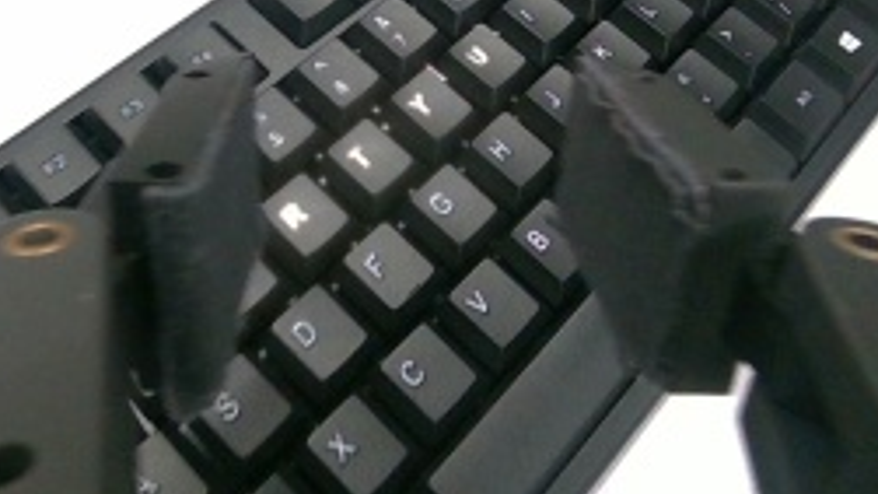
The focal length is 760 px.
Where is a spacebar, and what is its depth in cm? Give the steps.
Location: (512, 453)
Endpoints: (497, 399), (566, 459)
Size in pixels = √((566 - 497)² + (459 - 399)²) = 91 px
Real size ≈ 1.6 cm
Distance = focal length × real size / size in pixels = 760 × 1.6 / 91 = 13.4 cm
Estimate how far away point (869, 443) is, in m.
0.058
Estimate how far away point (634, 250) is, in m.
0.090
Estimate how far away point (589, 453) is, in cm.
14.0
